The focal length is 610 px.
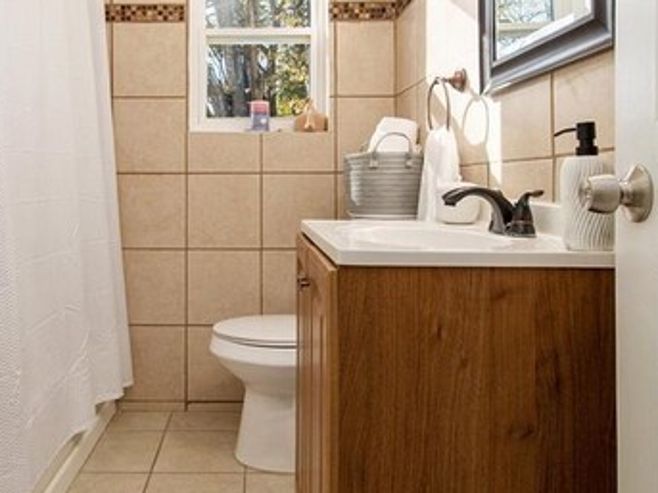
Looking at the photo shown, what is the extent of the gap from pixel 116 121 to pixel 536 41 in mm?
1628

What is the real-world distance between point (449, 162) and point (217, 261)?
1.07 meters

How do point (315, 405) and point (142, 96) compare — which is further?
point (142, 96)

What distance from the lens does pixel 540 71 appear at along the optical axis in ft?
4.20

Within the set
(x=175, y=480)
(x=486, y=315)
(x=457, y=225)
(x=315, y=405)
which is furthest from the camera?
(x=175, y=480)

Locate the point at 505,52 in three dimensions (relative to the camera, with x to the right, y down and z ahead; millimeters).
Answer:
(397, -450, 1446)

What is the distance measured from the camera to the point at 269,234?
8.00 feet

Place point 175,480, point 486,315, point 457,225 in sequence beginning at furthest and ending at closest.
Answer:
point 175,480 > point 457,225 > point 486,315

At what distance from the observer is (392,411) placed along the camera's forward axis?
85cm

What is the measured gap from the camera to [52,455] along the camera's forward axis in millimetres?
1570

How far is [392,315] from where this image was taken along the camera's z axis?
0.84 m

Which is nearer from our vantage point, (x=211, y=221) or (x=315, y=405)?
(x=315, y=405)

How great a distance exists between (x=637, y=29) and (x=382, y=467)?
0.61 m

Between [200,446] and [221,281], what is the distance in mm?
615

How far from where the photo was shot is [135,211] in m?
2.35

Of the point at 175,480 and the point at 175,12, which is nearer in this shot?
the point at 175,480

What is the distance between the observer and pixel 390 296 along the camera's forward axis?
0.84m

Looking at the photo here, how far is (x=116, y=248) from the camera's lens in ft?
7.12

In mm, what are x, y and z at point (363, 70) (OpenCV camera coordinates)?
(130, -710, 2435)

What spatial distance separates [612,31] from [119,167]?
1.82 metres

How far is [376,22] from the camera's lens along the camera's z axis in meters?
2.42

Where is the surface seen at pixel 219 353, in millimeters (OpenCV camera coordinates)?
(-352, 334, 1942)

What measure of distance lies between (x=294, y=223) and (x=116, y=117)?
830mm
